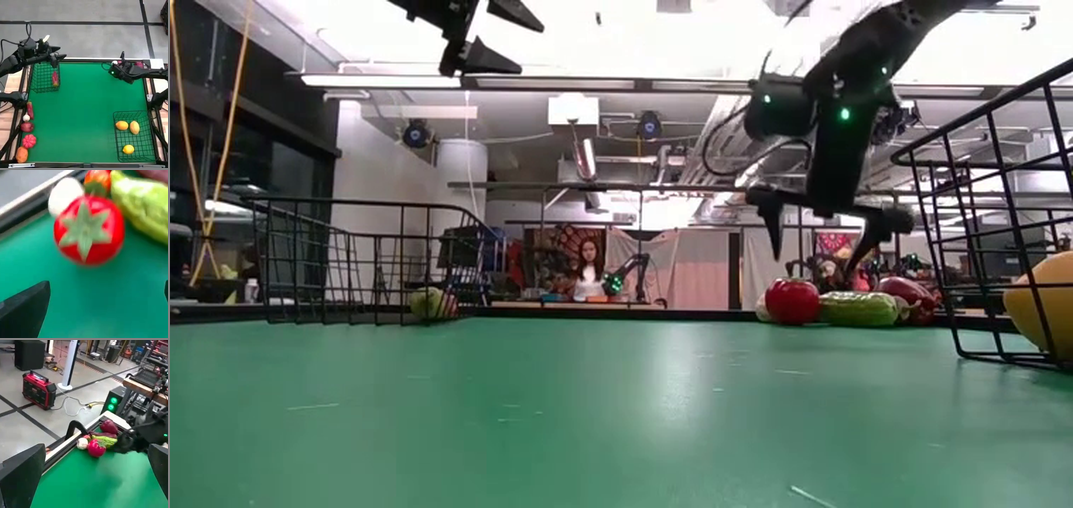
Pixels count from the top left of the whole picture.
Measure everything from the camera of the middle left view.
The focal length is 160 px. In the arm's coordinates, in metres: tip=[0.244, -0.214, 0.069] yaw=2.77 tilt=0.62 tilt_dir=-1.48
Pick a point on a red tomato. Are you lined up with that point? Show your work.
Red tomato: pixel (88, 229)
Spot straight below the gripper: (125, 288)
Error right in the image ≈ -0.021 m
Error up in the image ≈ 0.050 m
Image right, in the arm's axes = (cos(yaw), sin(yaw)) = (cos(2.77), sin(2.77)) = (-0.932, 0.363)
Image up, in the arm's axes = (-sin(yaw), cos(yaw)) = (-0.363, -0.932)
Move = error right * image right + error up * image up = -0.021 * (-0.932, 0.363) + 0.050 * (-0.363, -0.932) = (0.001, -0.054) m
New position = tip + move = (0.244, -0.214) + (0.001, -0.054) = (0.245, -0.268) m
Length of the move = sqrt(0.001^2 + (-0.054)^2) = 0.054 m
Lined up (within 0.02 m)? 0.054 >= 0.02, so no
